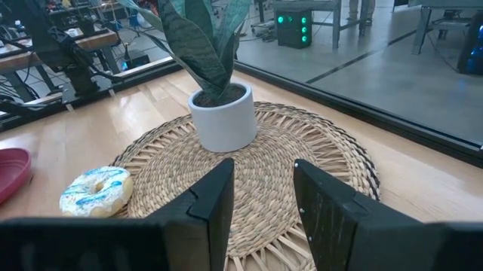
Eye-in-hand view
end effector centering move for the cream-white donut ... Left: 18.5 centimeters, down: 11.6 centimeters.
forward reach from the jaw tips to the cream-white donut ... 15.4 centimeters.
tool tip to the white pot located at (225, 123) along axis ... 22.7 centimeters.
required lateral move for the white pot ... Left.
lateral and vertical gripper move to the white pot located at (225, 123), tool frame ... Left: 3.3 centimeters, down: 4.9 centimeters.
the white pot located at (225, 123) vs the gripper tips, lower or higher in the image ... Higher.
